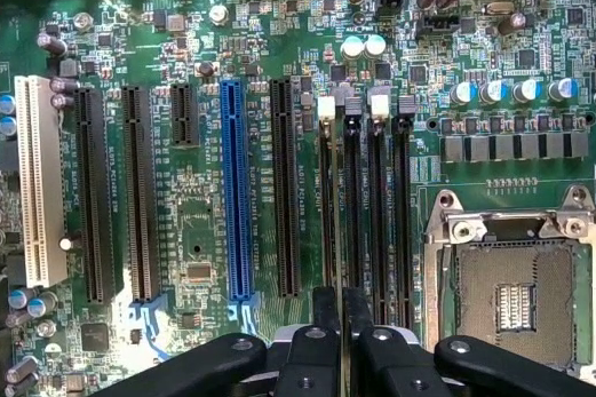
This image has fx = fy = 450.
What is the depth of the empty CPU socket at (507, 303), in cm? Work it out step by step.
True size: about 5.0 cm
Edges: (457, 303), (572, 303)
Size in pixels = 572 - 457 = 115 px
Depth = focal length * true size / size in pixels = 450 * 5.0 / 115 = 19.6 cm
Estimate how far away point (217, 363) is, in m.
0.095
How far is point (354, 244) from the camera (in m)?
0.193
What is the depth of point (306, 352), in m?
0.101
